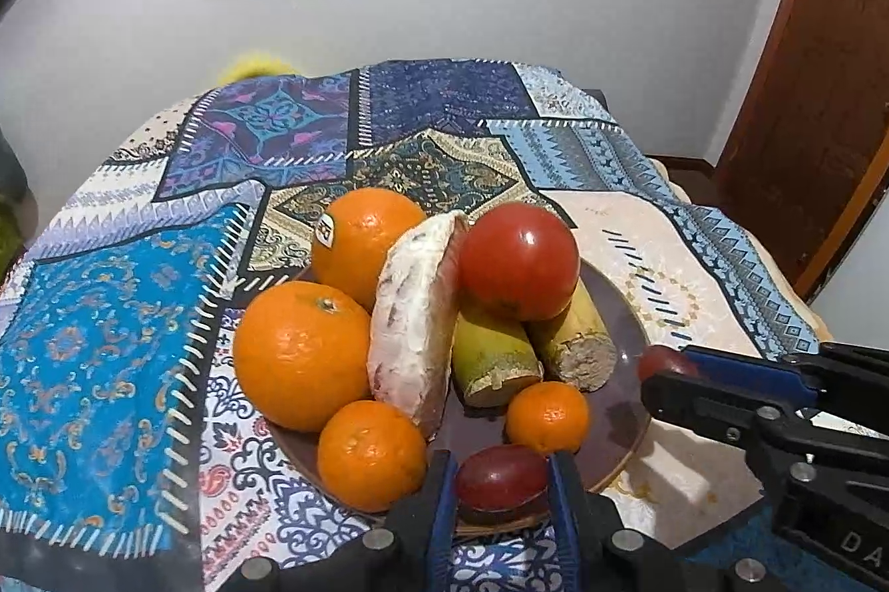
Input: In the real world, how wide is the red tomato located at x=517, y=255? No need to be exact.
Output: 5 cm or so.
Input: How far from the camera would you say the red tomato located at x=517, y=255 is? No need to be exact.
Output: 15 cm or so.
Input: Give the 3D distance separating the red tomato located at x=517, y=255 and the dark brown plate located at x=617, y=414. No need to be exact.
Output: 9 cm or so.
